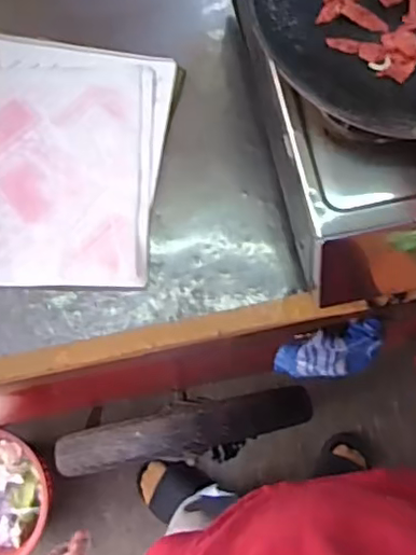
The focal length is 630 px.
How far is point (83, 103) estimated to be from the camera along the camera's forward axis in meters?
0.695

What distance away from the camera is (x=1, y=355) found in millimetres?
647

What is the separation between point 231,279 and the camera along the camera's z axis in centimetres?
66.2

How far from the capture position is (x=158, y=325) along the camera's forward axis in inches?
25.57

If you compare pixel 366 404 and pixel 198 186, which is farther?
pixel 366 404

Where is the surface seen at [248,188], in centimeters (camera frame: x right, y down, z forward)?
(4.4, -9.9, 68.4)

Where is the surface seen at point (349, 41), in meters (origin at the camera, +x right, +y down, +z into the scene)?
(0.129, -0.215, 0.561)

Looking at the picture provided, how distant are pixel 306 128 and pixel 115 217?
22.1 centimetres

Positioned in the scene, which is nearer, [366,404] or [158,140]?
[158,140]

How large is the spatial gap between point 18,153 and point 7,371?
0.759ft

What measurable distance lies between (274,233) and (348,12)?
0.755 ft

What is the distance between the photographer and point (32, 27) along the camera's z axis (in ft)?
2.627

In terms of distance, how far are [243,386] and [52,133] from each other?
108.9cm

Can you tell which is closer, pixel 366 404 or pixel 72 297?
pixel 72 297

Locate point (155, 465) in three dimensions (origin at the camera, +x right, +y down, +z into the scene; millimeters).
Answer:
(-120, 429, 1493)

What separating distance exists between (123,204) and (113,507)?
105.3 cm

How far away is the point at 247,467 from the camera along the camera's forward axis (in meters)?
1.537

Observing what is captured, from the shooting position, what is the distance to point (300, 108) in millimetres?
579

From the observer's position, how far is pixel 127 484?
5.004 ft

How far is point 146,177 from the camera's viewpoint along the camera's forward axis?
0.678m

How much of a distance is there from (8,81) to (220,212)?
28.1 centimetres
